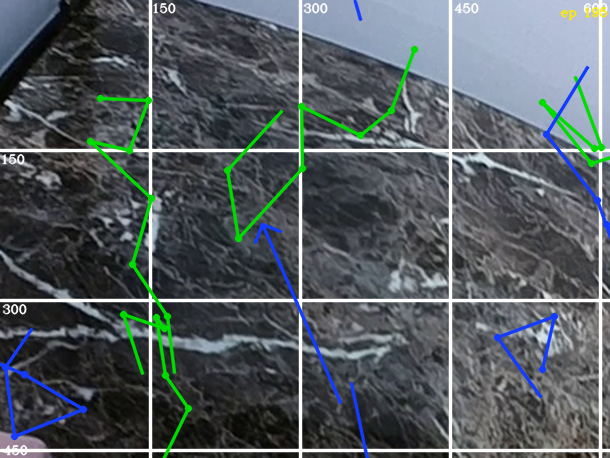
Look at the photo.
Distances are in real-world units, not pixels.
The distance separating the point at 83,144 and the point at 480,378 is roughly twenty-nine centimetres.
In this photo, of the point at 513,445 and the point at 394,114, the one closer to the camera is the point at 513,445.
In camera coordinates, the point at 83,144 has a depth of thirty-three centimetres.
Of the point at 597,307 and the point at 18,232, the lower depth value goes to the point at 18,232.
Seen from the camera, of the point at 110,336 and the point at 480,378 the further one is the point at 480,378.
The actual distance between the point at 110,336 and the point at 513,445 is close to twenty-three centimetres.
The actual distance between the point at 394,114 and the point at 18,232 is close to thirty centimetres.
